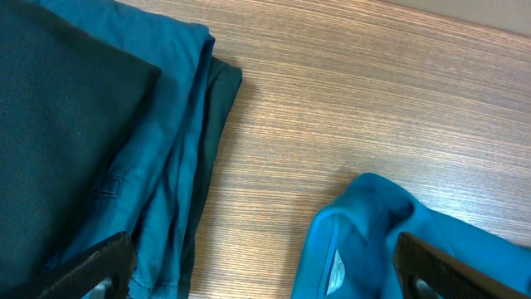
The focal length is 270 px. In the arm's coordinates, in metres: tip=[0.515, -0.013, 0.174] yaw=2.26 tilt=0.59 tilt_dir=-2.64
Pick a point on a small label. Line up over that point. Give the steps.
Small label: at (338, 267)
Where the gripper would land: (242, 204)
Error right in the image ≈ 0.096 m
Error up in the image ≈ -0.062 m
Image right, in the arm's axes = (cos(yaw), sin(yaw)) = (cos(2.26), sin(2.26)) = (-0.636, 0.772)
Image up, in the arm's axes = (-sin(yaw), cos(yaw)) = (-0.772, -0.636)
Move = error right × image right + error up × image up = 0.096 × (-0.636, 0.772) + (-0.062) × (-0.772, -0.636) = (-0.013, 0.114) m
New position = tip + move = (0.515, -0.013) + (-0.013, 0.114) = (0.502, 0.101) m
Distance to move = √((-0.013)² + 0.114²) = 0.115 m
Lined up before the move (within 0.02 m)? 0.115 ≥ 0.02, so no
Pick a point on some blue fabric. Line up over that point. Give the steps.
Blue fabric: at (357, 227)
Where the gripper would land: (242, 204)
Error right in the image ≈ 0.107 m
Error up in the image ≈ -0.020 m
Image right, in the arm's axes = (cos(yaw), sin(yaw)) = (cos(2.26), sin(2.26)) = (-0.636, 0.772)
Image up, in the arm's axes = (-sin(yaw), cos(yaw)) = (-0.772, -0.636)
Move = error right × image right + error up × image up = 0.107 × (-0.636, 0.772) + (-0.020) × (-0.772, -0.636) = (-0.053, 0.095) m
New position = tip + move = (0.515, -0.013) + (-0.053, 0.095) = (0.462, 0.082) m
Distance to move = √((-0.053)² + 0.095²) = 0.109 m
Lined up before the move (within 0.02 m)? 0.109 ≥ 0.02, so no
